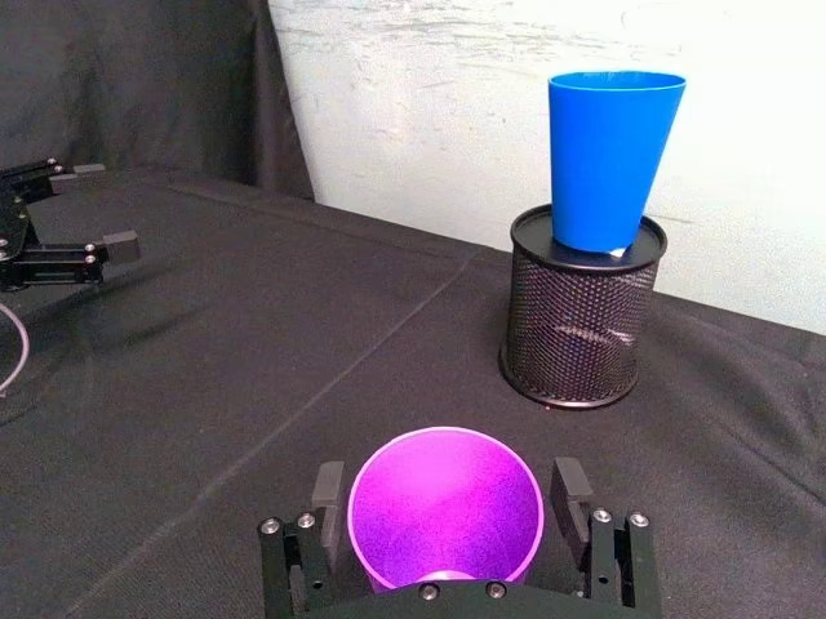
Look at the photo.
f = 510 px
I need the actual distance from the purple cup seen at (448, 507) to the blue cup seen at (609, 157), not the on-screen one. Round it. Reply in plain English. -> 17 centimetres
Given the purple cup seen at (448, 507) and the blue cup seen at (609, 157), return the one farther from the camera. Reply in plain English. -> The blue cup lies farther out.
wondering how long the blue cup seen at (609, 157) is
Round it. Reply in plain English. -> Probably 10 centimetres.
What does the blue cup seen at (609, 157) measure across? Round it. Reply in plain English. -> My estimate is 5 centimetres.
